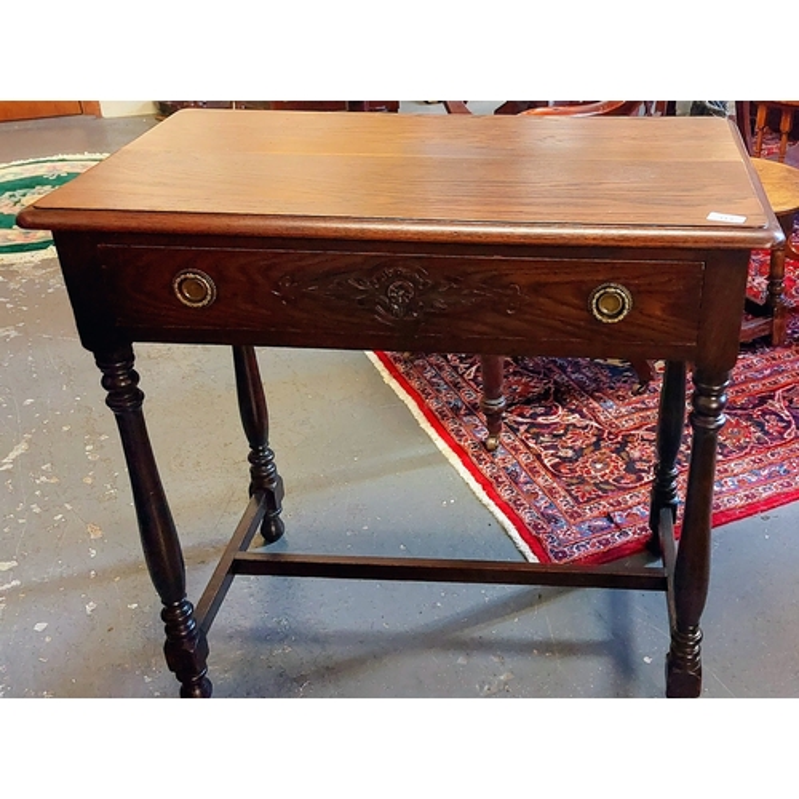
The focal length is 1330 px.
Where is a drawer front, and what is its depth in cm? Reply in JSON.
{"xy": [401, 298], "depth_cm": 155.6}
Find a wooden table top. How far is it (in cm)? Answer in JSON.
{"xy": [422, 179], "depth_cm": 162.4}
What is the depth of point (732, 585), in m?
2.115
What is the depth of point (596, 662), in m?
1.977
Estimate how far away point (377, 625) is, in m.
2.071
